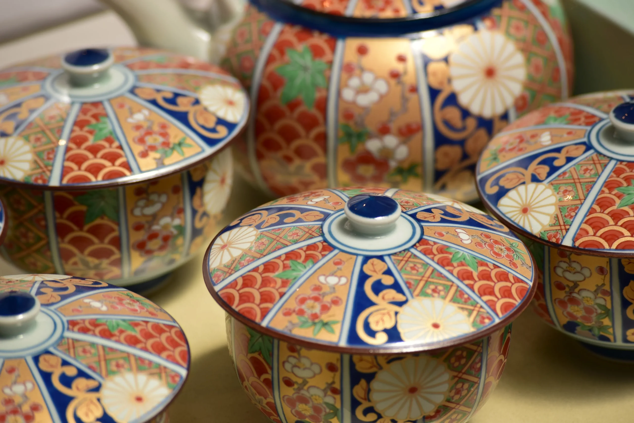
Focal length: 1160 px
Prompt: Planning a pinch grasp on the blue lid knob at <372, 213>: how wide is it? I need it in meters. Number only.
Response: 0.019

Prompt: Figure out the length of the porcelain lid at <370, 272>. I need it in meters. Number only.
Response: 0.110

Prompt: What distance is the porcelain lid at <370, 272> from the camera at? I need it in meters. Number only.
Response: 0.382

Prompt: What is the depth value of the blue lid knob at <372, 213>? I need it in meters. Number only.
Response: 0.389

